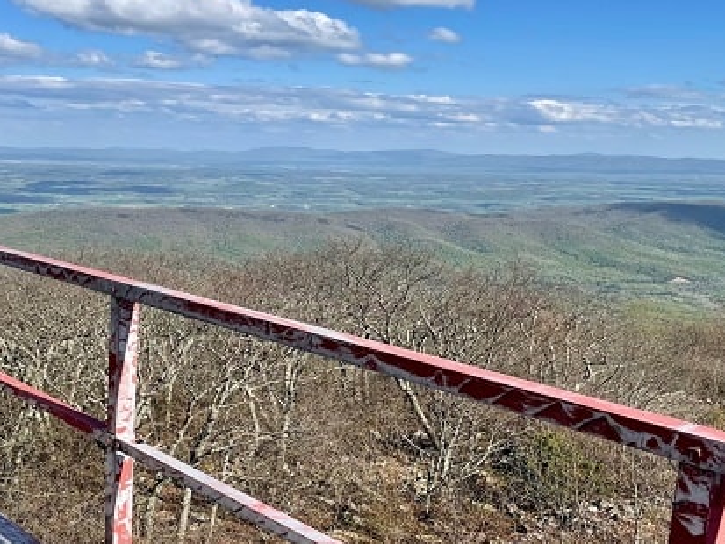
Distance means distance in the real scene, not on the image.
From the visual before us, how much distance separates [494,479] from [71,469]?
910 centimetres

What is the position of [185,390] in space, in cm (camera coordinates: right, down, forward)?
(-406, 272, 2028)

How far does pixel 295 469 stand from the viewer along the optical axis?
705 inches

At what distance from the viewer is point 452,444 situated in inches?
702

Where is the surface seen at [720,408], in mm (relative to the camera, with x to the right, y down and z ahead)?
(11423, 4351, 28319)

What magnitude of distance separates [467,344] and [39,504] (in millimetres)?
12720

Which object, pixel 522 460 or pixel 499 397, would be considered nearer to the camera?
pixel 499 397

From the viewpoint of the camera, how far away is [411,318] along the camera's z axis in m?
27.7

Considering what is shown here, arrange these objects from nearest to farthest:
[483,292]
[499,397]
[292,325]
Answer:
[499,397]
[292,325]
[483,292]

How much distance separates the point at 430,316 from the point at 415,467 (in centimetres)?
753

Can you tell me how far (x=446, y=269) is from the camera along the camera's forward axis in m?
35.9

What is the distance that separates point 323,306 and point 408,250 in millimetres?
11062

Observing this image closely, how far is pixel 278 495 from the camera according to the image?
1702 centimetres

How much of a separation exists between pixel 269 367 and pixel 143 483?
4.70 metres

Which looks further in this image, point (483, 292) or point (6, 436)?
point (483, 292)

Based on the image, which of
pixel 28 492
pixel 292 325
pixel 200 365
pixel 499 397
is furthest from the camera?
pixel 200 365

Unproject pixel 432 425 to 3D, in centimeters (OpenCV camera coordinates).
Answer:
(165, 362, 2082)

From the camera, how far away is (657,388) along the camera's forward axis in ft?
78.9

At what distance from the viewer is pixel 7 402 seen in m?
19.5

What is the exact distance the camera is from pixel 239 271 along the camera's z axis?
38.2 m

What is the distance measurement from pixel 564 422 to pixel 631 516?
16631 millimetres

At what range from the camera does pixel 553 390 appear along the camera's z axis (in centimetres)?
162

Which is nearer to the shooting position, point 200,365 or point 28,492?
point 28,492
